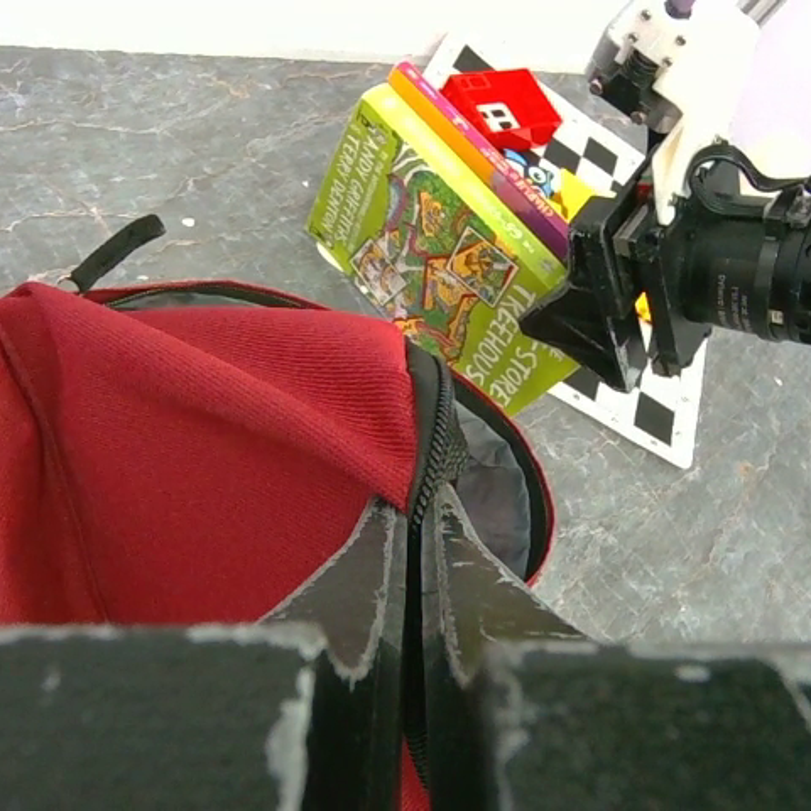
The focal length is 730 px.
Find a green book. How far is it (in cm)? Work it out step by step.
Pixel: (413, 227)
Endpoints: (336, 149), (564, 377)
Size in pixels = sqrt((564 - 336)**2 + (377 - 149)**2) = 322 px
Real size ~ 19.8 cm
Depth = focal length * real size / size in pixels = 730 * 19.8 / 322 = 44.9 cm
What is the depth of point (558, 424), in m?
0.542
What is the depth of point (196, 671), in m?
0.033
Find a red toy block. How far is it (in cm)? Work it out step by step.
Pixel: (497, 97)
Endpoints: (476, 73), (547, 144)
Size in pixels = sqrt((547 - 476)**2 + (144 - 73)**2) = 100 px
Real size ~ 9.1 cm
Depth = focal length * real size / size in pixels = 730 * 9.1 / 100 = 66.4 cm
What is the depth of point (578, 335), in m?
0.370
